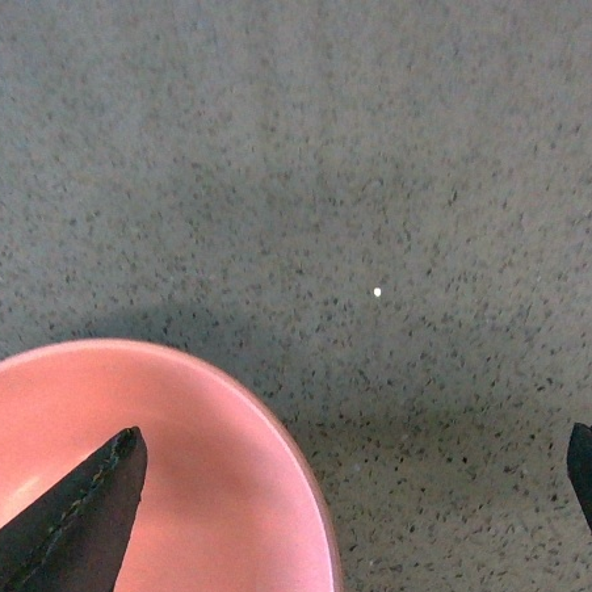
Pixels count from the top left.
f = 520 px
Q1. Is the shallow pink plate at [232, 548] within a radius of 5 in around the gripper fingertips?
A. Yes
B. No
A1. A.

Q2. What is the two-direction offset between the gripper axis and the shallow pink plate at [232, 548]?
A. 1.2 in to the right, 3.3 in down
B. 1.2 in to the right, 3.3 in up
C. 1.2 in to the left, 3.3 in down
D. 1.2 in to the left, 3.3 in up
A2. C.

